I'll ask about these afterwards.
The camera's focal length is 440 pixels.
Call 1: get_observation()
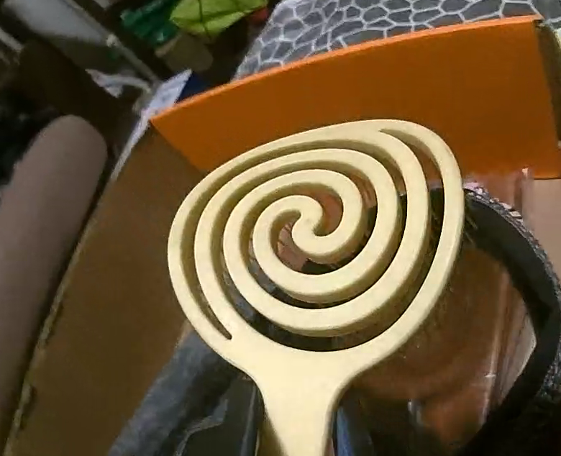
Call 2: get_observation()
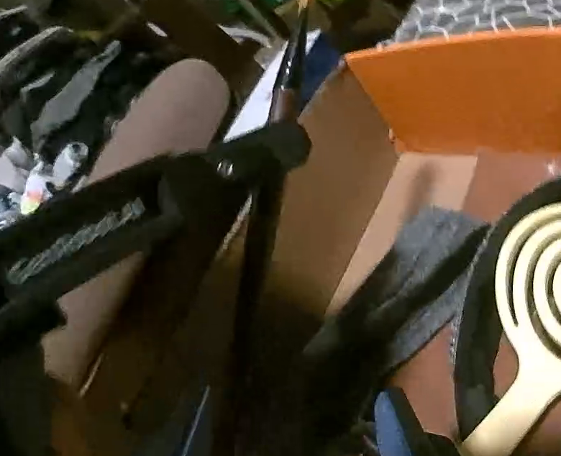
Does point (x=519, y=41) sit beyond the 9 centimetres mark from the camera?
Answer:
yes
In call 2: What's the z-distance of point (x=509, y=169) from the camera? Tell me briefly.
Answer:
That's 24.8 centimetres.
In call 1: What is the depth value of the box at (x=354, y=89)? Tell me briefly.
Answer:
The depth is 19.8 centimetres.
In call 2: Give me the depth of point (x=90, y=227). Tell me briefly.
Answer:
Approximately 8.0 centimetres.
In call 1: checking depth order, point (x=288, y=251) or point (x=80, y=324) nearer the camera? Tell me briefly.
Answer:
Going with point (x=288, y=251).
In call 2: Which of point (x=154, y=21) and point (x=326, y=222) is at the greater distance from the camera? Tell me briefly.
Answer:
Point (x=154, y=21).
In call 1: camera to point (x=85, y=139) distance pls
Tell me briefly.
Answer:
I'd say 78.5 centimetres.
